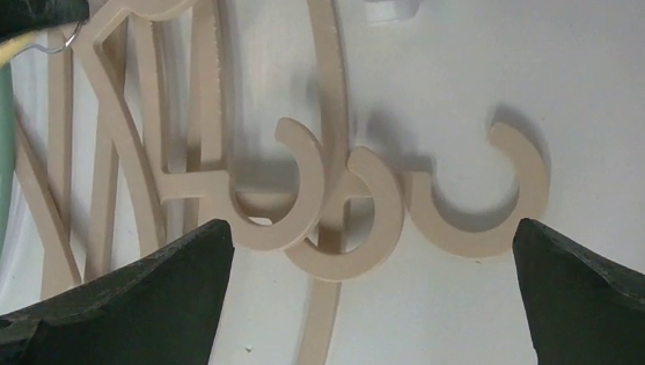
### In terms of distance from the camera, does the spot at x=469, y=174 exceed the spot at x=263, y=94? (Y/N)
N

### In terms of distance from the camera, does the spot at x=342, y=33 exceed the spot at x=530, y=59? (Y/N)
Y

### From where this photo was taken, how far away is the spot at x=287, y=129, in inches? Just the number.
11

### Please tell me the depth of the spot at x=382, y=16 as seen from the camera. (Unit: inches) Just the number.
12

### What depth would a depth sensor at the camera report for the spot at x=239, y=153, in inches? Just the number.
13

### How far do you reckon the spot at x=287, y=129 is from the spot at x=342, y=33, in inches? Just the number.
3

